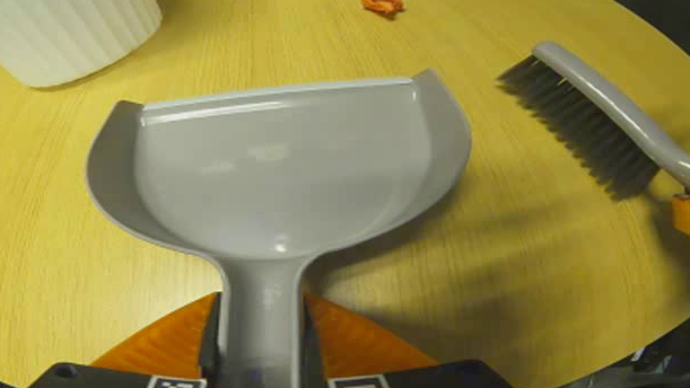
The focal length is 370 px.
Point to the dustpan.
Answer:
[277, 167]

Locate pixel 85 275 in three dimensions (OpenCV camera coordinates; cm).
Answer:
(-13.9, 5.5, 15.7)

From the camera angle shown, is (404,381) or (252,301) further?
(252,301)

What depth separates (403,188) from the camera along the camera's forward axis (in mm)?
194

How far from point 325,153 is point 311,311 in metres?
0.108

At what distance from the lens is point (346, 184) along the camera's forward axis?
0.194 metres

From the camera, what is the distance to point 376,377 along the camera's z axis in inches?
3.27

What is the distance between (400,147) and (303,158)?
2.22 inches

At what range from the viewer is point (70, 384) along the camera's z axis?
5.8cm

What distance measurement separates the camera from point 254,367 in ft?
0.347

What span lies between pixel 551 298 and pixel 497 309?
0.035 meters

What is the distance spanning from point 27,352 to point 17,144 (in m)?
0.208

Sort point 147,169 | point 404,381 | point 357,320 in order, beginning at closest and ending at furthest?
1. point 404,381
2. point 357,320
3. point 147,169

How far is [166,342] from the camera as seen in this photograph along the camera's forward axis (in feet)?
0.306

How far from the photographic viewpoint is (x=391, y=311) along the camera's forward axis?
0.161 meters

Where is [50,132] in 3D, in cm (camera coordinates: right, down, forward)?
(-23.9, -5.6, 22.0)

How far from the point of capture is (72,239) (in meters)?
0.168

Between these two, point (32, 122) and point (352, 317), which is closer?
point (352, 317)

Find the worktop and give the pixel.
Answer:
(18, 256)
